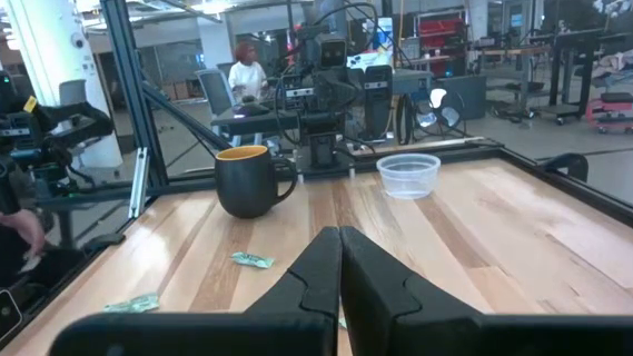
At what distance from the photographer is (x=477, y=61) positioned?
397.2 cm

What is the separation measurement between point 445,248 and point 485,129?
3.795 m

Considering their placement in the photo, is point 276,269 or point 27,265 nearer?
point 276,269

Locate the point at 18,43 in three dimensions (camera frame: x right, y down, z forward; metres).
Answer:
(-2.793, -1.256, 3.260)

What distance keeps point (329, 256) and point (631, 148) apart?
3847mm

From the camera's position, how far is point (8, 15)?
3187mm

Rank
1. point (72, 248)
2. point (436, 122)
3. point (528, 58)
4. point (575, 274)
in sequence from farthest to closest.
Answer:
point (528, 58) > point (436, 122) > point (72, 248) > point (575, 274)

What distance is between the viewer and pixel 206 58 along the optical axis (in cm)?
391.8

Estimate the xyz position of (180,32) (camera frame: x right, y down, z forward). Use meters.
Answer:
(-1.458, -1.557, 3.816)

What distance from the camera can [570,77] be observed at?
374.7 centimetres

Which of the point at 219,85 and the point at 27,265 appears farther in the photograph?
the point at 219,85

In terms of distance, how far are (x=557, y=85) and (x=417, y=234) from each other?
4.166 metres

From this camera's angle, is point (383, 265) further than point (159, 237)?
No

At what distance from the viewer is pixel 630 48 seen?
3528 mm

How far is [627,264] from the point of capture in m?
0.394

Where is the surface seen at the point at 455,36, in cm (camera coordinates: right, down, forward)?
(149.9, -153.3, 394.8)

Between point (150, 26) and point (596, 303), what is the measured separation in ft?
14.245

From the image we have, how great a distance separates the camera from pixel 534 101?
12.842ft

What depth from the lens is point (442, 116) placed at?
3584mm

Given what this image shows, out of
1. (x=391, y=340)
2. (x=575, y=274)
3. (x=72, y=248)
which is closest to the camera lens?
(x=391, y=340)

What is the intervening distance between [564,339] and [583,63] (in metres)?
4.641

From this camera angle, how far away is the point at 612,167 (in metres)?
2.666

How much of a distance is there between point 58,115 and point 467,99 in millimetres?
3827
